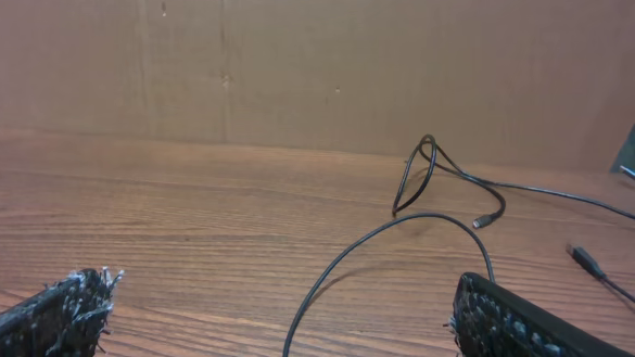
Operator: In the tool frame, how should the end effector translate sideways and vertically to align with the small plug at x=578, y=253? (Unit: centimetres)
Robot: Right by 31.9 centimetres, down by 18.0 centimetres
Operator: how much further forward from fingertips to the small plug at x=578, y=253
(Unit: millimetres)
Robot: 235 millimetres
